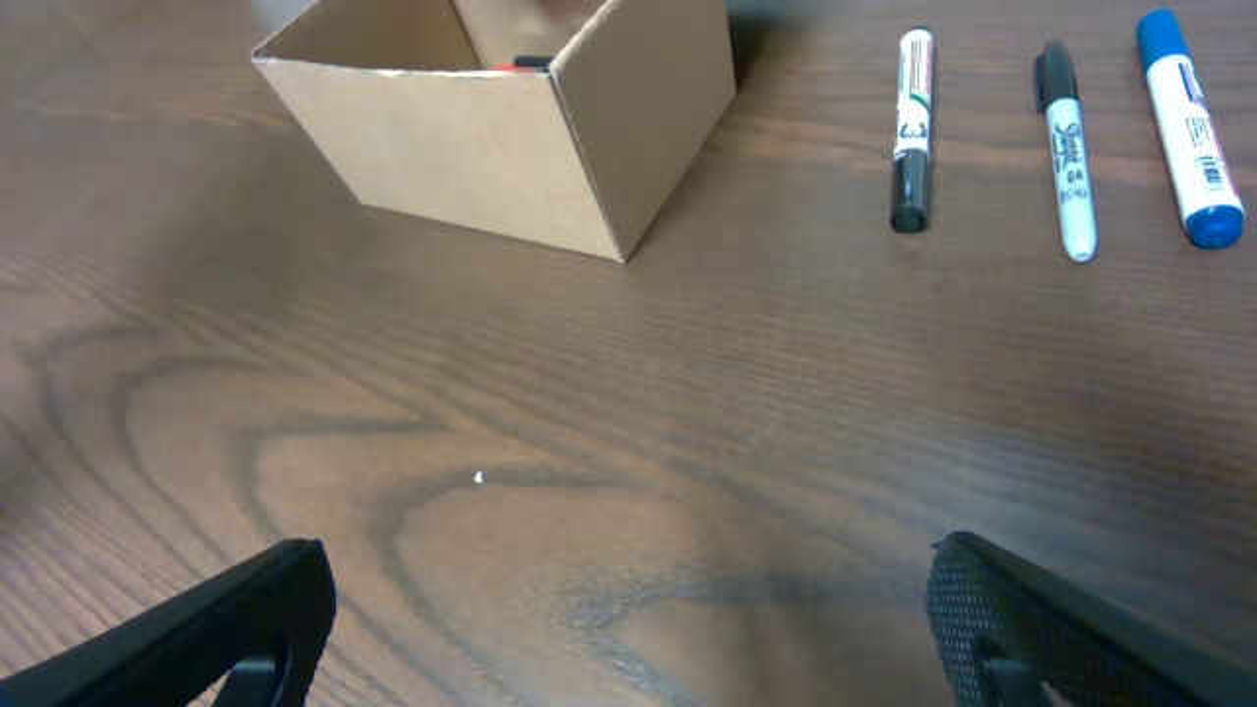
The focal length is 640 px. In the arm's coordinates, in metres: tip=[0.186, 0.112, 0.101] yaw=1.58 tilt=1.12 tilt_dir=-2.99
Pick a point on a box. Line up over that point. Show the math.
Box: pixel (539, 156)
Going straight down, the gripper lands: below the picture
Error right in the picture ≈ -0.050 m
Error up in the picture ≈ 0.191 m
Picture right, in the arm's axes = (cos(yaw), sin(yaw)) = (cos(1.58), sin(1.58)) = (-0.009, 1.000)
Picture up, in the arm's axes = (-sin(yaw), cos(yaw)) = (-1.000, -0.009)
Move = error right × picture right + error up × picture up = -0.050 × (-0.009, 1.000) + 0.191 × (-1.000, -0.009) = (-0.191, -0.052) m
Goal = tip + move = (0.186, 0.112) + (-0.191, -0.052) = (-0.005, 0.060) m
Distance to move = √((-0.191)² + (-0.052)²) = 0.198 m
Lined up before the move (within 0.02 m)? 0.198 ≥ 0.02, so no
